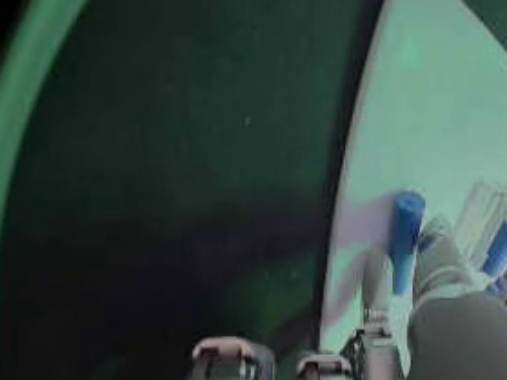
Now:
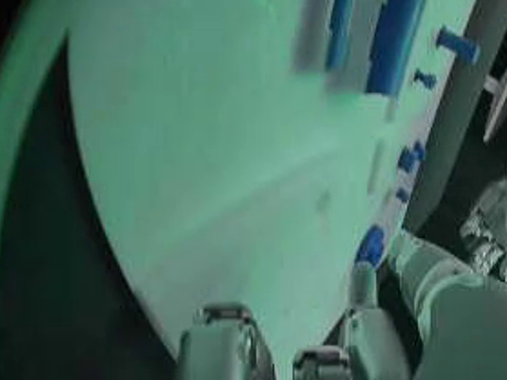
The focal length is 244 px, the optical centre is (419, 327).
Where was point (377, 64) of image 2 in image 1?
[491, 258]
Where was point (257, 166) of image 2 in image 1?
[403, 309]
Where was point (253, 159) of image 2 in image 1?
[403, 306]
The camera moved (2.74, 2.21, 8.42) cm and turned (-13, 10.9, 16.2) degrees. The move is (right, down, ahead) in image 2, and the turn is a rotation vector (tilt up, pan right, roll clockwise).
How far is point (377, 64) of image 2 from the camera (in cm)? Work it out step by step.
In image 1: (491, 258)
Lens distortion: too large to triangulate
Estimated depth ≈ 11.6 cm
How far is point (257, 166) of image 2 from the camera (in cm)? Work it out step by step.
In image 1: (403, 309)
Lens distortion: too large to triangulate
Estimated depth ≈ 10.1 cm
